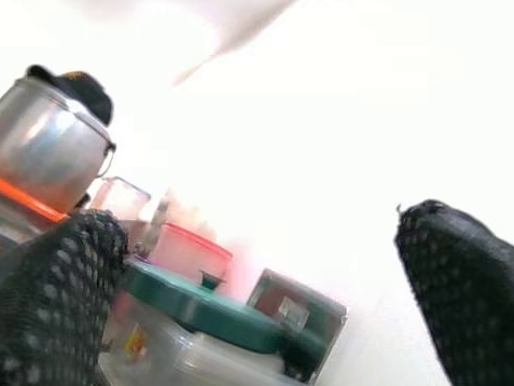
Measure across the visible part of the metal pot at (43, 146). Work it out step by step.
True size ≈ 21.3 cm
Edge pixels: (20, 188), (71, 99)
Size in the image = √((71 − 20)² + (188 − 99)²) = 103 px
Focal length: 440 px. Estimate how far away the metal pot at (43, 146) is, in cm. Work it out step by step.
Distance = focal length × true size / size in the image = 440 × 21.3 / 103 = 91.0 cm
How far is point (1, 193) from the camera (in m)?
0.858
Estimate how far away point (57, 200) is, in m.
0.947
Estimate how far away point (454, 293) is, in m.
0.076
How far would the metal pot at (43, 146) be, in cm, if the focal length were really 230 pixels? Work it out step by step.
Distance = focal length × true size / size in the image = 230 × 21.3 / 103 = 47.6 cm
